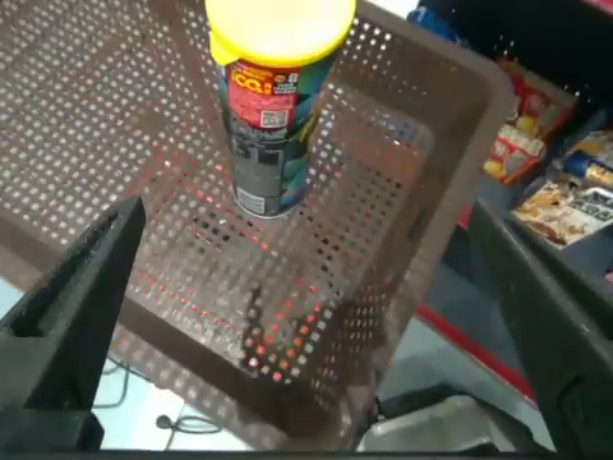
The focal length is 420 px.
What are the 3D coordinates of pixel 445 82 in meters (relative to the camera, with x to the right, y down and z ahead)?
(0.129, -0.138, 0.409)

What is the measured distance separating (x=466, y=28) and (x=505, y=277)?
2.327 feet

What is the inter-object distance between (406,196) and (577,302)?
344 mm

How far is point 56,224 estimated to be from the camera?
377 mm

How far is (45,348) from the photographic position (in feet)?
0.240

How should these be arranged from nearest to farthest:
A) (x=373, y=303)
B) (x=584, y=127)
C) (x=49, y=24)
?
1. (x=373, y=303)
2. (x=49, y=24)
3. (x=584, y=127)

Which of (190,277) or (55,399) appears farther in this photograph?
(190,277)

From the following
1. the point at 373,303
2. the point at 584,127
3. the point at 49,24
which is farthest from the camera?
the point at 584,127

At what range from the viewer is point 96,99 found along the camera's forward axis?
0.424 metres

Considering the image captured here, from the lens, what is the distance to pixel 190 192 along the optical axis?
410 millimetres

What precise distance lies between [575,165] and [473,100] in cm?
31.6

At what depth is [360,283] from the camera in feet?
1.316

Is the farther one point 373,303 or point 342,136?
point 342,136

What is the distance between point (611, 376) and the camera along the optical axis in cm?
7.8

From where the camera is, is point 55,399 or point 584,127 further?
point 584,127

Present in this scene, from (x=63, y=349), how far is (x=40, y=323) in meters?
0.010

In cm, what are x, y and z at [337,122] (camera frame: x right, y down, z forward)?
(3.2, -11.3, 45.0)

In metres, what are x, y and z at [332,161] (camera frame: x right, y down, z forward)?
(0.026, -0.070, 0.438)

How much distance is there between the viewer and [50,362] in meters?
0.071

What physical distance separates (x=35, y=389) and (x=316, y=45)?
19.8cm

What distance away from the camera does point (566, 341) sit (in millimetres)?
90

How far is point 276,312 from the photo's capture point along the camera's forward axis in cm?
39.0

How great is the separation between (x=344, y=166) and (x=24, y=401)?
0.392 m
